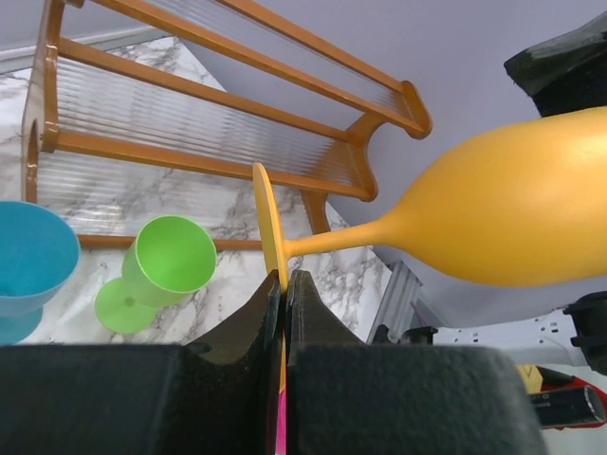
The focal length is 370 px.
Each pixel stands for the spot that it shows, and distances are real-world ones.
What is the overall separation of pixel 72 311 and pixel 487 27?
28.23 inches

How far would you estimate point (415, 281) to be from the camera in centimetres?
91.8

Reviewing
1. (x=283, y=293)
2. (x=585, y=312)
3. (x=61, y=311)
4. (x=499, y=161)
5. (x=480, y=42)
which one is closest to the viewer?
(x=283, y=293)

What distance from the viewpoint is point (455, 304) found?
910 mm

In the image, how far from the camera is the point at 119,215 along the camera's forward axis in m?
0.517

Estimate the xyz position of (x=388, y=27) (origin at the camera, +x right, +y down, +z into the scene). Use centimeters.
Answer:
(14.4, -36.1, 65.0)

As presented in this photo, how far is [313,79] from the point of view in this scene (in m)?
0.425

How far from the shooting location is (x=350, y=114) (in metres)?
0.716

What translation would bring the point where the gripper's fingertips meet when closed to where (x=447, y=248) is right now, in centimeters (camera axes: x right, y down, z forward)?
(6.9, -1.1, 1.4)

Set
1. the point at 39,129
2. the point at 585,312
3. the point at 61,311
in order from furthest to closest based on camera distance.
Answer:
the point at 585,312 → the point at 61,311 → the point at 39,129

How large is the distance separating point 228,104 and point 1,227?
31.8 cm

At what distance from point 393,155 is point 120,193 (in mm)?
518

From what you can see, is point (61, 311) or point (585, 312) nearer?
point (61, 311)

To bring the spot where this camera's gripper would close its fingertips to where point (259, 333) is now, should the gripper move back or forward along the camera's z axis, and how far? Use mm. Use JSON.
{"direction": "back", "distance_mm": 64}

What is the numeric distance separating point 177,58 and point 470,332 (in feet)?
2.430

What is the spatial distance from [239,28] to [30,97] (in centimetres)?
25.4

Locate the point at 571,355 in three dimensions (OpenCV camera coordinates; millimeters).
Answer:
(348, 163, 484)

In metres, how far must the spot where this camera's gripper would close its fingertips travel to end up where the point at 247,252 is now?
0.494

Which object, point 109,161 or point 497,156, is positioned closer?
point 497,156

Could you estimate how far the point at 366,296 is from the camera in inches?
30.80

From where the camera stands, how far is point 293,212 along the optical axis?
2.471 ft

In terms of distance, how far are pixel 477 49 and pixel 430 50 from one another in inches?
3.02

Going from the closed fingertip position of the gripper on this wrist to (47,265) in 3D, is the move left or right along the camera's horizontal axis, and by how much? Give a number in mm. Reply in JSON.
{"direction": "left", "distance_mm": 226}

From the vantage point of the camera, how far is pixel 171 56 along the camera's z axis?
0.729m

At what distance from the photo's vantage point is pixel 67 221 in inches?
18.51

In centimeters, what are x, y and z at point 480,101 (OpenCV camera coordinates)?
(30.5, -22.9, 64.8)

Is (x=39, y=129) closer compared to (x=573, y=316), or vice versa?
(x=39, y=129)
